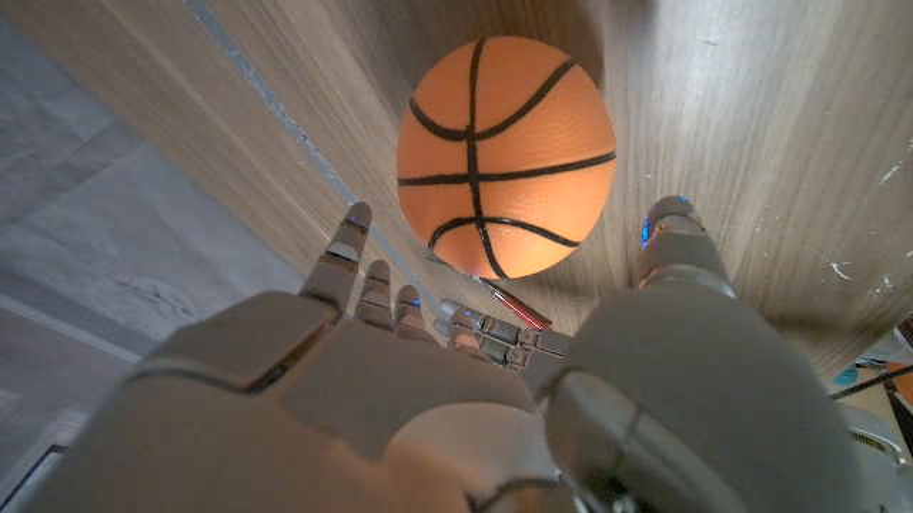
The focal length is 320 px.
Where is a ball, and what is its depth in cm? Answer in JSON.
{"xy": [508, 157], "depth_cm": 12.2}
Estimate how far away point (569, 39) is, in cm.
16.8
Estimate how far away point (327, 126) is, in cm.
27.5
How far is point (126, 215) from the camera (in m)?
0.38
